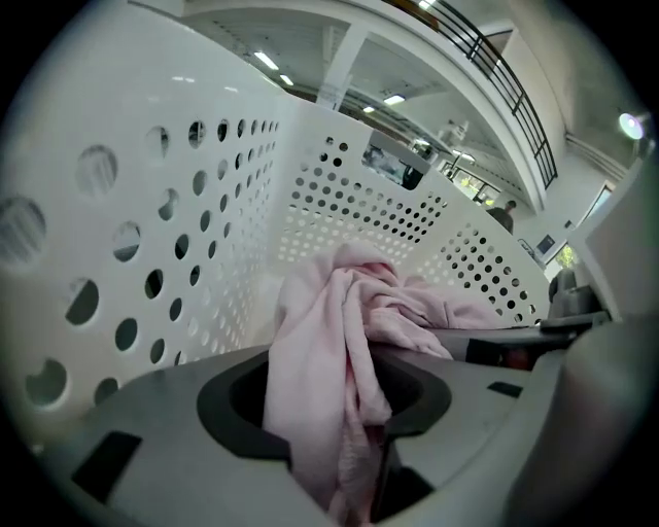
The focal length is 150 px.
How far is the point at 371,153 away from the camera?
71.60 inches

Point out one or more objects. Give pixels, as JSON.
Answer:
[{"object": "basket walls", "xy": [185, 238]}, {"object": "pink garment", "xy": [330, 341]}]

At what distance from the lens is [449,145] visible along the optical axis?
169.1 centimetres
